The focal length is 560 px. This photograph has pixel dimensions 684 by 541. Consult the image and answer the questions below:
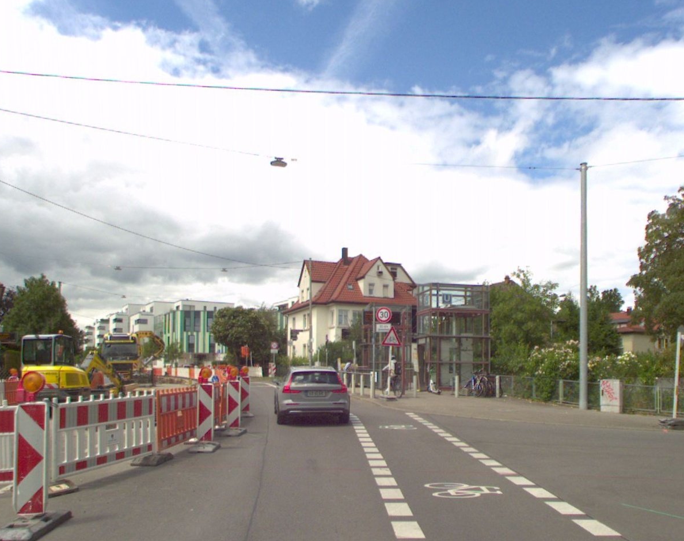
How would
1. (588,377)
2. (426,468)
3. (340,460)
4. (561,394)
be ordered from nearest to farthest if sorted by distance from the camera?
(426,468) < (340,460) < (588,377) < (561,394)

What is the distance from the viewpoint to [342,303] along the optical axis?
54.4m

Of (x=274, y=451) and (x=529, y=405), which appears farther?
(x=529, y=405)

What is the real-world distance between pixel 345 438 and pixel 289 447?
1.63 metres

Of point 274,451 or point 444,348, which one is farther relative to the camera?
point 444,348

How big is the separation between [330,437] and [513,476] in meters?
5.05

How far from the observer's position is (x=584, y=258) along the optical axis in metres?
19.8

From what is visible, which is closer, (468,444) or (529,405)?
(468,444)

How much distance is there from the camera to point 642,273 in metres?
48.6

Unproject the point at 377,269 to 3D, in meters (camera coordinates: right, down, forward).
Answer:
(3.51, 0.07, 57.70)

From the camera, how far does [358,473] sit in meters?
7.44

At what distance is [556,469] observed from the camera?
7692mm

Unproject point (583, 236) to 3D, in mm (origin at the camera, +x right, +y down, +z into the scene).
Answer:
(8370, -1068, 19924)

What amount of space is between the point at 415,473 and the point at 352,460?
1314mm

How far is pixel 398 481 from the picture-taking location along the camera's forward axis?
6.77 meters

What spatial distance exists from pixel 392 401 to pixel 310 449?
34.6 feet

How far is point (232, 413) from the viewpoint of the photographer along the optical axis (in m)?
12.0

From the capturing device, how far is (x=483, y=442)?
34.7 feet

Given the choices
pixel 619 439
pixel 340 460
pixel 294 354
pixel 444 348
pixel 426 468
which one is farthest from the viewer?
pixel 294 354

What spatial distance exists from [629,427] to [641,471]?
7.00 meters

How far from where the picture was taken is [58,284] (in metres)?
59.7

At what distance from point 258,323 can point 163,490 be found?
166 ft

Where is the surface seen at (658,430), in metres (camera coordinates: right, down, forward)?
(7.78, 3.91, 13.45)
